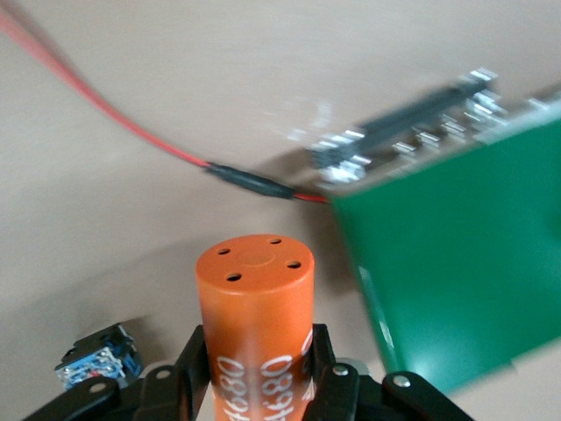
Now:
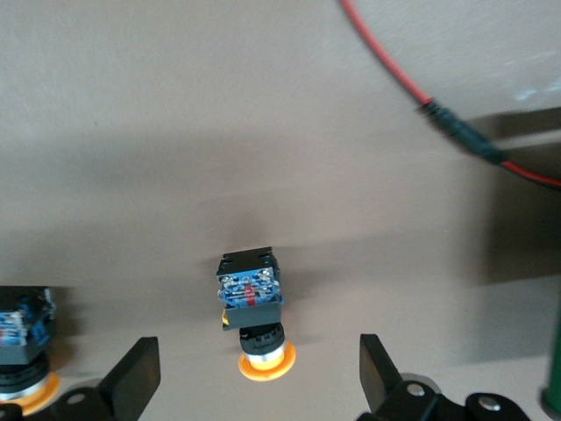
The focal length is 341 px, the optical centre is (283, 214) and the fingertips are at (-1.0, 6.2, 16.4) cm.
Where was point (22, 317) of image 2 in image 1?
out of view
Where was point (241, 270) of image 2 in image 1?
[78, 359]
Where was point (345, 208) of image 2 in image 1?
[175, 270]
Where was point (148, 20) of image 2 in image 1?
out of view
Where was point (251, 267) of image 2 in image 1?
[88, 352]
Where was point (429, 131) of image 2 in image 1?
[224, 186]
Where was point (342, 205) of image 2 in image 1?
[170, 268]
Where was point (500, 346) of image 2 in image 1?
[363, 352]
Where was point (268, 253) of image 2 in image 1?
[112, 331]
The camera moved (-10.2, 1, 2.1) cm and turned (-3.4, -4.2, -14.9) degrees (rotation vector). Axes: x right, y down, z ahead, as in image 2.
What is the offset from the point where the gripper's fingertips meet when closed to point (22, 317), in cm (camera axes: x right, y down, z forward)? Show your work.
In image 1: out of view, so can't triangulate
Depth by eye ~ 20.4 cm
Right of the camera ~ -15.8 cm
Down from the camera ~ 6.2 cm
Offset = (right, down, depth) - fingertips = (-15.8, 6.2, 20.4) - (-1.0, 6.2, 16.4) = (-14.8, 0.0, 4.0) cm
Between the fingers? no
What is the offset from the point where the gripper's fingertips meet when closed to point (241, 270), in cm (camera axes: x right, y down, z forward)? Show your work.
In image 1: (78, 359)
Lens distortion: small
Corrected for the turn = (78, 359) rotated by (3.4, 4.2, 14.9) degrees = (88, 280)
Disparity in x = 88 - 241 = -153 px
Pixels from centre = 88 - 283 = -195 px
Depth = (focal length * move right - pixels from centre * move ahead) / disparity = (341 * (-10.2) - (-195) * 2.1) / (-153) = (-3478.2 - (-409.5)) / (-153) = -3068.7 / (-153) = 20.1 cm
Right of the camera = (x - centre x) * depth / focal length = (241 - 283) * 20.1 / 341 = -2.5 cm
Down from the camera = (y - centre y) * depth / focal length = (270 - 214) * 20.1 / 341 = 3.3 cm
Offset = (right, down, depth) - fingertips = (-2.5, 3.3, 20.1) - (-1.0, 6.2, 16.4) = (-1.5, -2.9, 3.7) cm
Between the fingers? no
